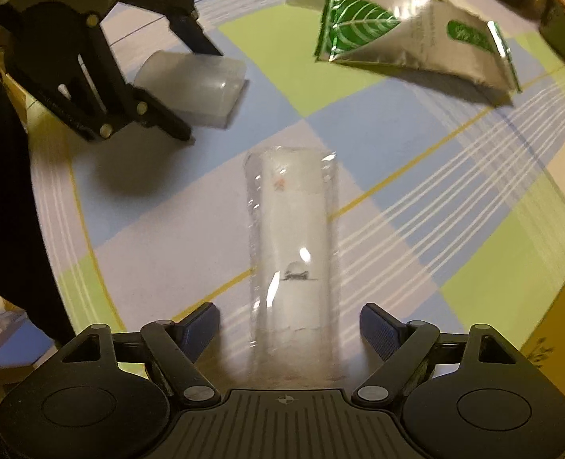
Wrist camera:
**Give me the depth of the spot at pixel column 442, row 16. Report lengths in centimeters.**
around 17.0 cm

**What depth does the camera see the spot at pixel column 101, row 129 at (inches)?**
around 4.6 in

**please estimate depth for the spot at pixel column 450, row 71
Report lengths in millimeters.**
around 190 mm

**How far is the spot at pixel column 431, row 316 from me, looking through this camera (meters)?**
around 0.154 m

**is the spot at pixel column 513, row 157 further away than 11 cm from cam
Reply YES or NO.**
YES

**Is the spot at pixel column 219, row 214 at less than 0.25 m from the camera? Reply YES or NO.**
YES

